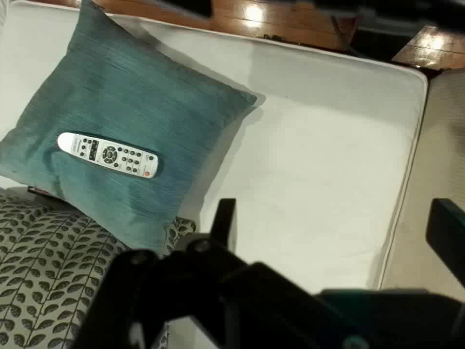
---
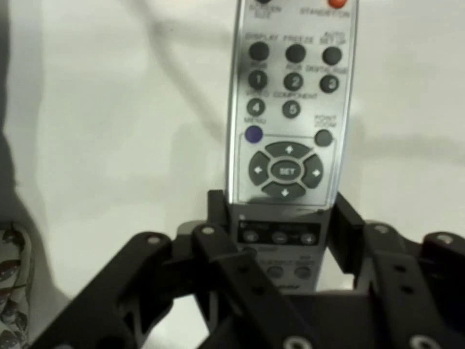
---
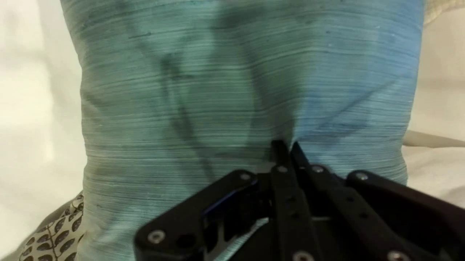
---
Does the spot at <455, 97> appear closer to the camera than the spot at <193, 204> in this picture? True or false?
false

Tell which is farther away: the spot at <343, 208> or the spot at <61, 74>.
the spot at <61, 74>

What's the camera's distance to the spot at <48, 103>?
34.5 cm

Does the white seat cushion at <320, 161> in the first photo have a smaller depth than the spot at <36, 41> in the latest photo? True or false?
false

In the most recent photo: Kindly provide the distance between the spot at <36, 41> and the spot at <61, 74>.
4.6 cm

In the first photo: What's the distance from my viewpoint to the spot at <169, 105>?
63.4 cm

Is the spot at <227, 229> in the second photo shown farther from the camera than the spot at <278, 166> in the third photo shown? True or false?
true

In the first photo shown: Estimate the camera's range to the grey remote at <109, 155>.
62.1 cm

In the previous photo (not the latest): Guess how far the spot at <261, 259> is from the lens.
15.5 cm

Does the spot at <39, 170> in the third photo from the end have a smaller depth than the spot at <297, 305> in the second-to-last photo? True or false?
false

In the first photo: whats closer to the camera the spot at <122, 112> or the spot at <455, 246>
the spot at <455, 246>

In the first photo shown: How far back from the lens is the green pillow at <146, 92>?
63.3 cm

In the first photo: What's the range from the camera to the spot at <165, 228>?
68.6 cm

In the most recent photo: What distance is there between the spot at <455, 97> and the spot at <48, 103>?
57.7 cm

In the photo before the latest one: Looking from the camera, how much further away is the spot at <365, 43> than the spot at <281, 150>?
8.4 cm

